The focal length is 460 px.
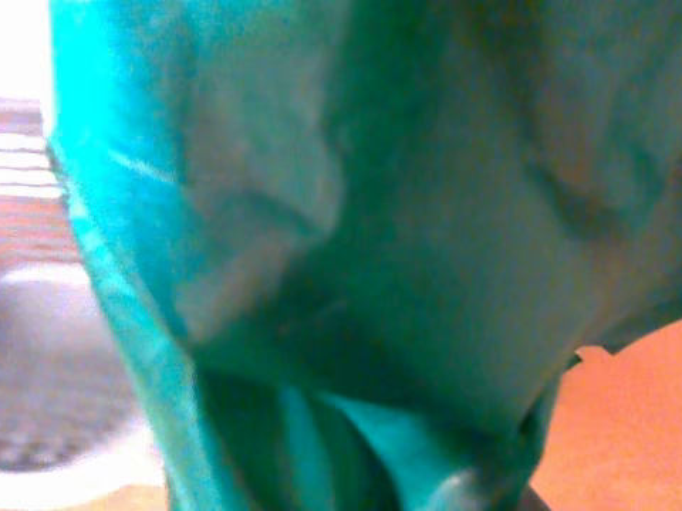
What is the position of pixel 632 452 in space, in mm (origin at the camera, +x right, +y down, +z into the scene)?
(306, 206, 457)

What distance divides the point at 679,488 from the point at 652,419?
0.068 m

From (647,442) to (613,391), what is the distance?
0.059m

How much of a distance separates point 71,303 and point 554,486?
1.886 ft

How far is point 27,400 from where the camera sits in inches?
19.95

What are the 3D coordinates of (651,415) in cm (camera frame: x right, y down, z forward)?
(33.8, 17.4, 47.4)

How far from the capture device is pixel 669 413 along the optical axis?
1.551ft

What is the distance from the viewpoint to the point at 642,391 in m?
0.489

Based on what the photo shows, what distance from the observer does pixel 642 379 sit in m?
0.496

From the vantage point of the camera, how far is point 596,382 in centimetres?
50.0

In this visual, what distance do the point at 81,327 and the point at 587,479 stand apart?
575mm

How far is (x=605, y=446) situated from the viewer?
462mm

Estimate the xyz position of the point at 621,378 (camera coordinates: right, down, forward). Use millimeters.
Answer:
(320, 140, 499)

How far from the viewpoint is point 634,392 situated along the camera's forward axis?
0.489 metres

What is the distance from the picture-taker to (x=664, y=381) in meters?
0.492

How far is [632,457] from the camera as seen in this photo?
0.454 m
